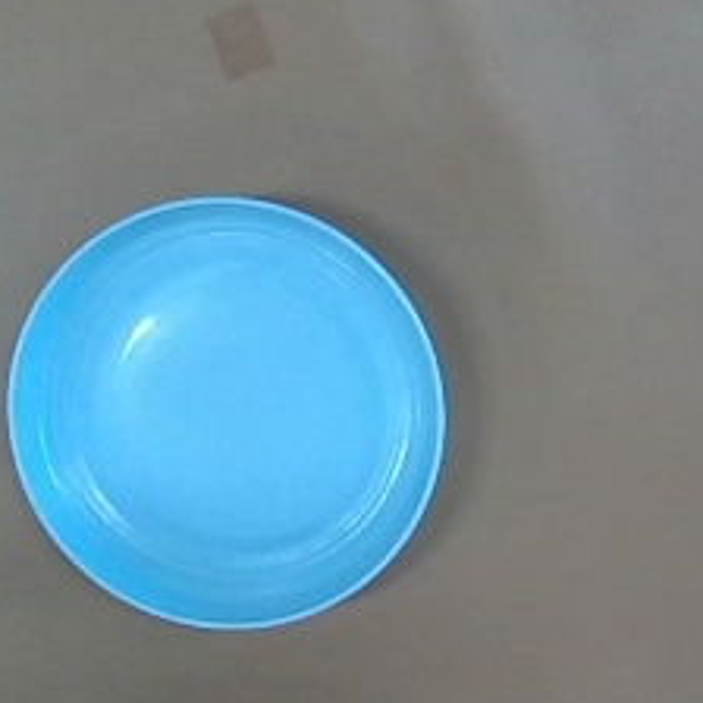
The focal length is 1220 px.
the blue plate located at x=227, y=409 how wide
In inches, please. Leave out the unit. 7.7
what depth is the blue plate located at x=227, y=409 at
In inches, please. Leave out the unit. 22.4
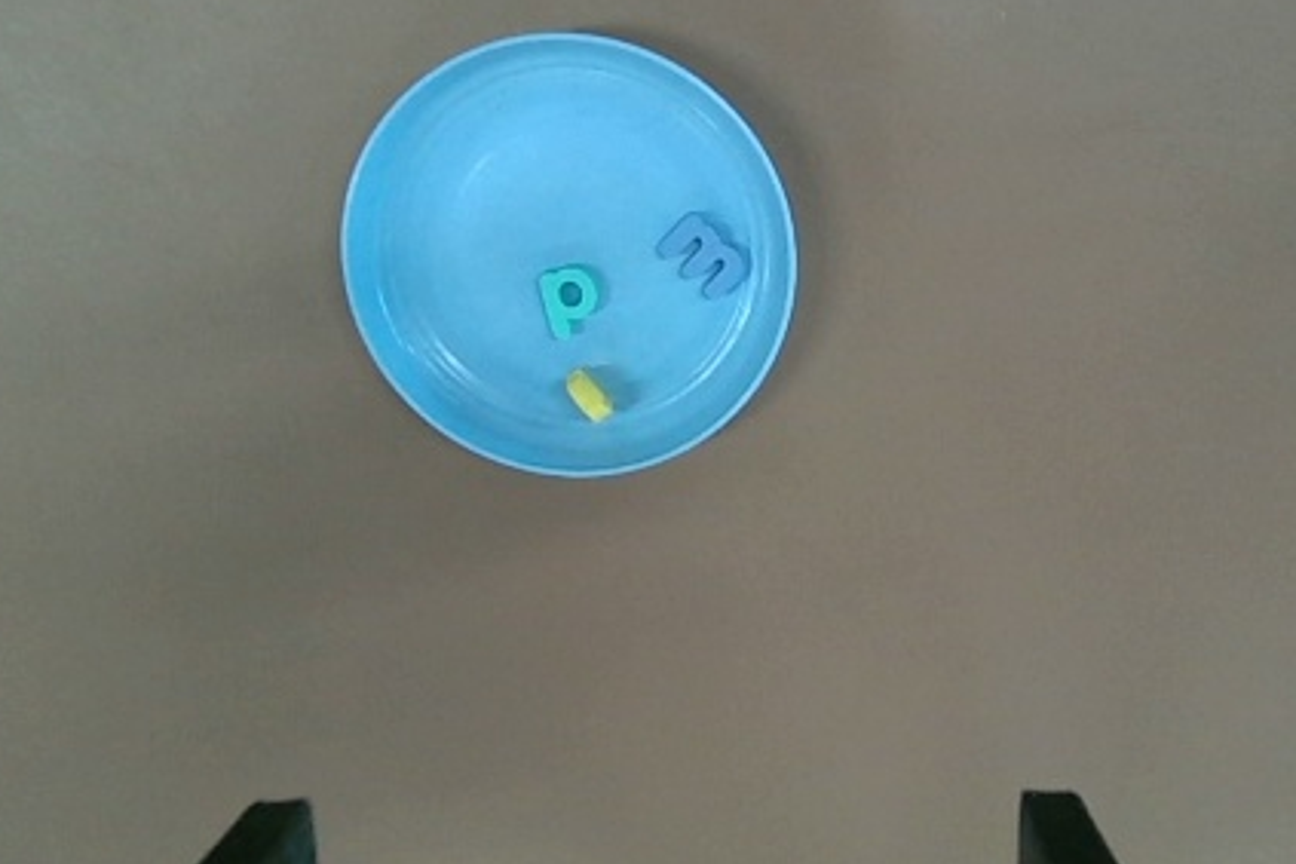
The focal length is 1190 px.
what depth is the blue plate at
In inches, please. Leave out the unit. 20.7
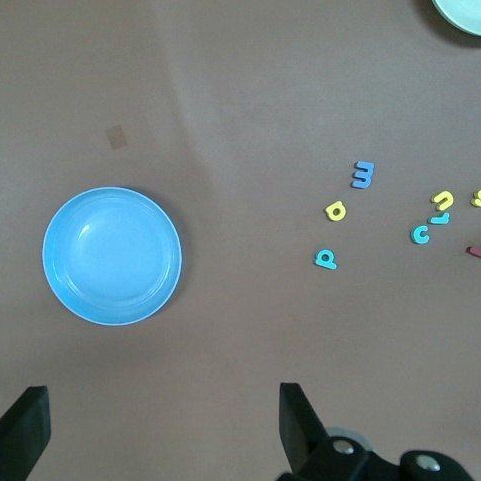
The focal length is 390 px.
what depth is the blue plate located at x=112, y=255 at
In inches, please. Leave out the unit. 22.4
